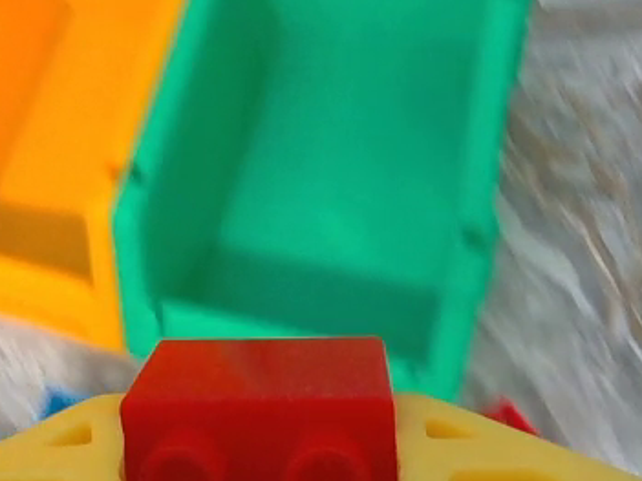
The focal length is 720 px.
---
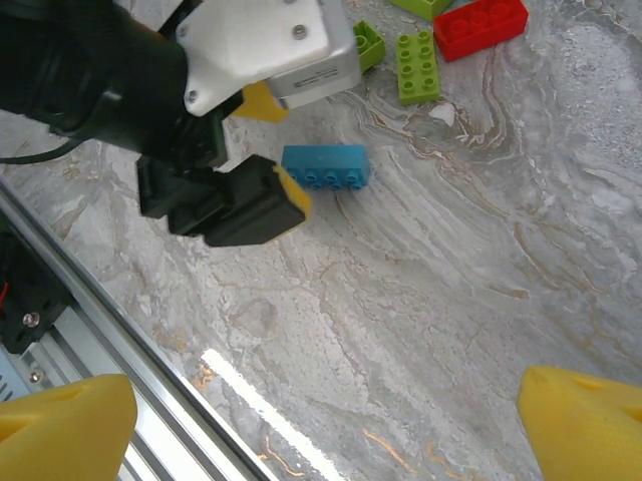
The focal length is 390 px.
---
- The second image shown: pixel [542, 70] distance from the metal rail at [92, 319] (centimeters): 42.7
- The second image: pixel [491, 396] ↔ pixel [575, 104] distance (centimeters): 22.0
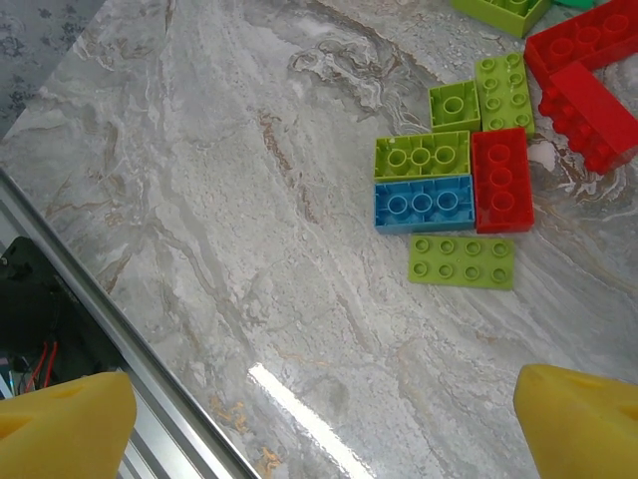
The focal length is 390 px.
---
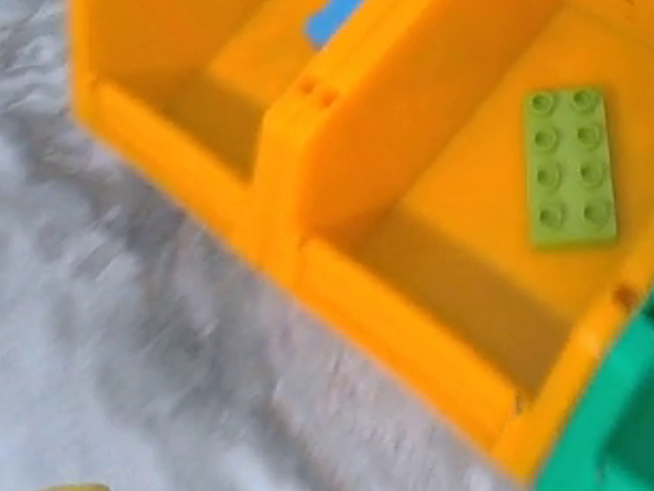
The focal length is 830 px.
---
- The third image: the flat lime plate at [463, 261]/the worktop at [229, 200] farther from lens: worktop
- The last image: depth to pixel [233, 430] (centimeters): 32.3
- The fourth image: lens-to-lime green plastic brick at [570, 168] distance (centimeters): 30.2
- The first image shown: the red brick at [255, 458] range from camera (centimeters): 7.4
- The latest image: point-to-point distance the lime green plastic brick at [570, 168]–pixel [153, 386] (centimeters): 18.4
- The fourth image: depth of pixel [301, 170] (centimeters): 27.0
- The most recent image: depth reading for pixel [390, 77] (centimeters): 27.6
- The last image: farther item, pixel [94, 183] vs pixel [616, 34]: pixel [94, 183]
